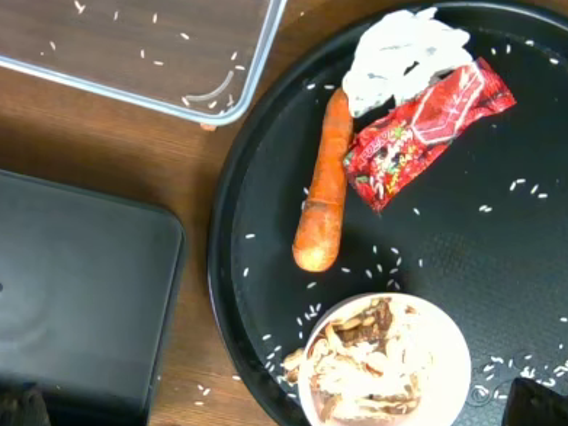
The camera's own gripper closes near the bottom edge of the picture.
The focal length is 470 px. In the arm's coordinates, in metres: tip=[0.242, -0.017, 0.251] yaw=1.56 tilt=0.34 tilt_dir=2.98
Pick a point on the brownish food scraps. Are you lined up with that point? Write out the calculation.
Brownish food scraps: pixel (359, 362)
Going straight down, the gripper lands at: (260, 243)
Error right in the picture ≈ 0.071 m
Error up in the picture ≈ -0.084 m
Picture right, in the arm's axes = (cos(yaw), sin(yaw)) = (cos(1.56), sin(1.56)) = (0.011, 1.000)
Picture up, in the arm's axes = (-sin(yaw), cos(yaw)) = (-1.000, 0.011)
Move = error right × picture right + error up × picture up = 0.071 × (0.011, 1.000) + (-0.084) × (-1.000, 0.011) = (0.085, 0.070) m
New position = tip + move = (0.242, -0.017) + (0.085, 0.070) = (0.327, 0.053) m
Distance to move = √(0.085² + 0.070²) = 0.110 m
Lined up (within 0.02 m)? 0.110 ≥ 0.02, so no
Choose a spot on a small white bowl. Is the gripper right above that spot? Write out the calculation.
Small white bowl: pixel (446, 340)
Going straight down, the gripper lands at: (260, 243)
Error right in the picture ≈ 0.131 m
Error up in the picture ≈ -0.065 m
Picture right, in the arm's axes = (cos(yaw), sin(yaw)) = (cos(1.56), sin(1.56)) = (0.011, 1.000)
Picture up, in the arm's axes = (-sin(yaw), cos(yaw)) = (-1.000, 0.011)
Move = error right × picture right + error up × picture up = 0.131 × (0.011, 1.000) + (-0.065) × (-1.000, 0.011) = (0.066, 0.130) m
New position = tip + move = (0.242, -0.017) + (0.066, 0.130) = (0.308, 0.113) m
Distance to move = √(0.066² + 0.130²) = 0.146 m
Lined up (within 0.02 m)? 0.146 ≥ 0.02, so no
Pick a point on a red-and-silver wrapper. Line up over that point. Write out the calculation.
Red-and-silver wrapper: pixel (424, 124)
Going straight down, the gripper lands at: (260, 243)
Error right in the picture ≈ 0.114 m
Error up in the picture ≈ 0.086 m
Picture right, in the arm's axes = (cos(yaw), sin(yaw)) = (cos(1.56), sin(1.56)) = (0.011, 1.000)
Picture up, in the arm's axes = (-sin(yaw), cos(yaw)) = (-1.000, 0.011)
Move = error right × picture right + error up × picture up = 0.114 × (0.011, 1.000) + 0.086 × (-1.000, 0.011) = (-0.085, 0.115) m
New position = tip + move = (0.242, -0.017) + (-0.085, 0.115) = (0.157, 0.098) m
Distance to move = √((-0.085)² + 0.115²) = 0.143 m
Lined up to begin with (within 0.02 m)? 0.143 ≥ 0.02, so no
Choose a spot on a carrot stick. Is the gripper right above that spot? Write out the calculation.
Carrot stick: pixel (320, 211)
Going straight down, the gripper lands at: (260, 243)
Error right in the picture ≈ 0.041 m
Error up in the picture ≈ 0.025 m
Picture right, in the arm's axes = (cos(yaw), sin(yaw)) = (cos(1.56), sin(1.56)) = (0.011, 1.000)
Picture up, in the arm's axes = (-sin(yaw), cos(yaw)) = (-1.000, 0.011)
Move = error right × picture right + error up × picture up = 0.041 × (0.011, 1.000) + 0.025 × (-1.000, 0.011) = (-0.025, 0.041) m
New position = tip + move = (0.242, -0.017) + (-0.025, 0.041) = (0.217, 0.024) m
Distance to move = √((-0.025)² + 0.041²) = 0.048 m
Lined up (within 0.02 m)? 0.048 ≥ 0.02, so no
